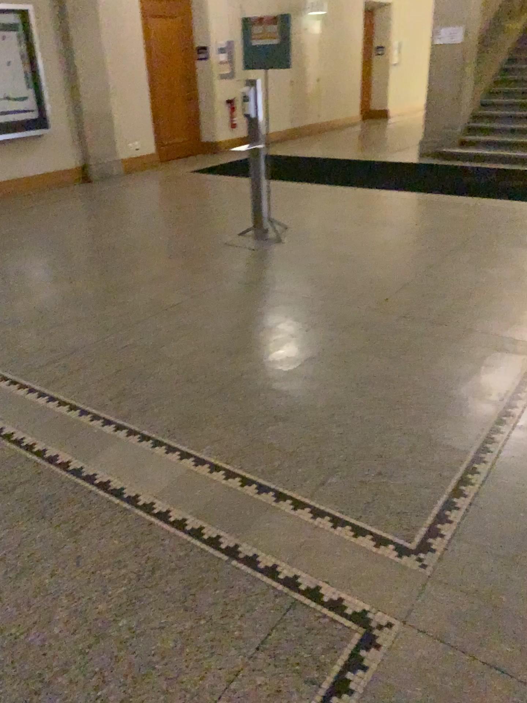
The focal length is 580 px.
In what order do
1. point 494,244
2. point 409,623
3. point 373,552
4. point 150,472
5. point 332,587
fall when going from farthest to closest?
1. point 494,244
2. point 150,472
3. point 373,552
4. point 332,587
5. point 409,623

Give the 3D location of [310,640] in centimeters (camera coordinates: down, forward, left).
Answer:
(83, 164, -13)

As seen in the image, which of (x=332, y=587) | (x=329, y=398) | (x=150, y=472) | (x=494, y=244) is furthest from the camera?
(x=494, y=244)

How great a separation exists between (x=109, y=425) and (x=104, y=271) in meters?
2.29

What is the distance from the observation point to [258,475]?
90.8 inches

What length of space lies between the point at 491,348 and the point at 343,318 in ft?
2.97

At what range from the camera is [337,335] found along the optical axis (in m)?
3.46

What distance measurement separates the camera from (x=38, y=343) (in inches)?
139

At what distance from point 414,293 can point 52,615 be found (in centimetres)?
306

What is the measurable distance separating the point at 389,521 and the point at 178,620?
79 centimetres

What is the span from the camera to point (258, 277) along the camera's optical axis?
4.43 metres

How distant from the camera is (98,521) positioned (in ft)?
6.84

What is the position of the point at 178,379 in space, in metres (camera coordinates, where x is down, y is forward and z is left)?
(0.18, 3.04, 0.44)

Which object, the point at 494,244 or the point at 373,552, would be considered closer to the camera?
the point at 373,552

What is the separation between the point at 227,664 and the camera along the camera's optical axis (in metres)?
1.58

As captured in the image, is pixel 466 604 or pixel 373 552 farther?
pixel 373 552

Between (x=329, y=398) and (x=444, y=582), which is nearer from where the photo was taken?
(x=444, y=582)

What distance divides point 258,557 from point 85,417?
47.6 inches

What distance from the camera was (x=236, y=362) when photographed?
10.5 feet

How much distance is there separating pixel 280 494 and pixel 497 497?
2.62 feet

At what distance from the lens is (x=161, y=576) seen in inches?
73.0

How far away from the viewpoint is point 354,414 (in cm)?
268

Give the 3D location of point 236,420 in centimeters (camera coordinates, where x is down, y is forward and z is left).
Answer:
(35, 267, 12)
